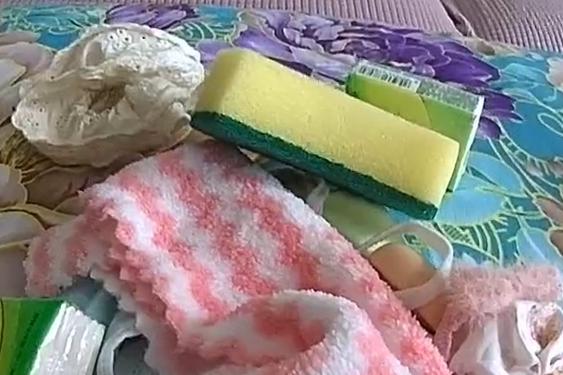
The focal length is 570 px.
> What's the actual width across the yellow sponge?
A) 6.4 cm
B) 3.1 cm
B) 3.1 cm
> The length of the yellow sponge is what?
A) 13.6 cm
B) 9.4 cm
B) 9.4 cm
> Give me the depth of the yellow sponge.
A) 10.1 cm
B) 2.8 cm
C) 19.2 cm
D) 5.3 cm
C) 19.2 cm
